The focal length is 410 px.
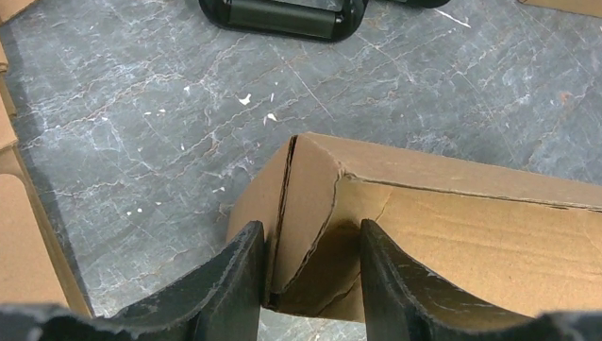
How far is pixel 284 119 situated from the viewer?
13.45 inches

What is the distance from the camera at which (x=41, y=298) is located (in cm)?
24.7

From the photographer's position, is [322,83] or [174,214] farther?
[322,83]

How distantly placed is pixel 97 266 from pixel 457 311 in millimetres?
272

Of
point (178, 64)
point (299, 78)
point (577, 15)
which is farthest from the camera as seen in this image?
point (577, 15)

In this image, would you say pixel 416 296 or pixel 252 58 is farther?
pixel 252 58

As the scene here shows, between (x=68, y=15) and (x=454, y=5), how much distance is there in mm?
356

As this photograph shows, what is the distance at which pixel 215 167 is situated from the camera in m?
0.317

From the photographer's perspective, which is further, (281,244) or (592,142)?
(592,142)

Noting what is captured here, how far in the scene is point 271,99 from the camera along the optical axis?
0.342 metres

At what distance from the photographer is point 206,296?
0.083 m

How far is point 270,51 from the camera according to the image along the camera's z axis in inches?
13.85

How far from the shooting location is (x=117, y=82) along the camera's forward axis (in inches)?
12.26

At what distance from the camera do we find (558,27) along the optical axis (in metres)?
0.459

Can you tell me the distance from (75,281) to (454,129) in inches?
13.27

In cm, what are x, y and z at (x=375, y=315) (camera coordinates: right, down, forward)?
(1.9, 3.8, 10.5)

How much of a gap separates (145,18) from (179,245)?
0.180 metres

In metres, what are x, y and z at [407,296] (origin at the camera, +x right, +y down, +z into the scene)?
(0.021, 0.025, 0.080)

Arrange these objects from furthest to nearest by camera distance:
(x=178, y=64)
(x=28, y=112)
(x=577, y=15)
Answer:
(x=577, y=15) > (x=178, y=64) > (x=28, y=112)

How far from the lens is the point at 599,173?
0.429 meters

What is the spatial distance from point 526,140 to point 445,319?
40.8cm

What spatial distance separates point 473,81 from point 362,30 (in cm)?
12.6

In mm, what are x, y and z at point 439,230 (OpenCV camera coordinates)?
(52, 23, 151)
